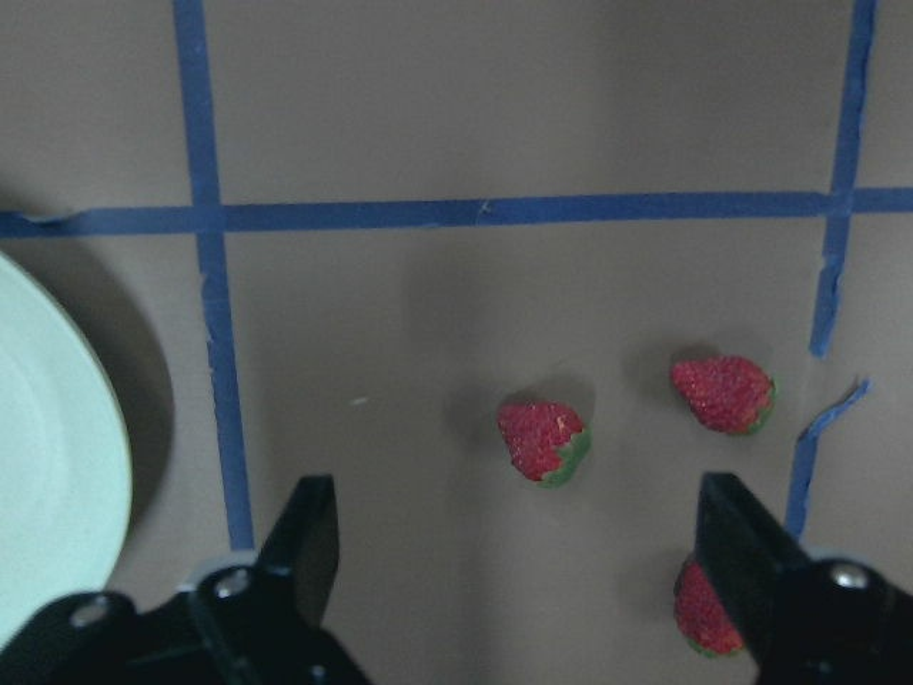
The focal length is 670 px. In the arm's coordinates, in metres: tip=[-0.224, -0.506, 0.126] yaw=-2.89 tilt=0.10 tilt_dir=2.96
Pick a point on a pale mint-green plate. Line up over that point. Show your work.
Pale mint-green plate: at (64, 453)
Going straight down, the gripper lands at: (478, 371)
Offset right in the image ≈ -0.154 m
Offset up in the image ≈ -0.021 m
Image right, in the arm's axes = (cos(yaw), sin(yaw)) = (cos(-2.89), sin(-2.89)) = (-0.969, -0.249)
Image up, in the arm's axes = (-sin(yaw), cos(yaw)) = (0.249, -0.969)
Move = offset right * image right + offset up * image up = -0.154 * (-0.969, -0.249) + (-0.021) * (0.249, -0.969) = (0.144, 0.059) m
Target = tip + move = (-0.224, -0.506) + (0.144, 0.059) = (-0.080, -0.447) m
Length of the move = sqrt(0.144^2 + 0.059^2) = 0.156 m
Lined up to begin with (within 0.02 m)? 0.156 >= 0.02, so no
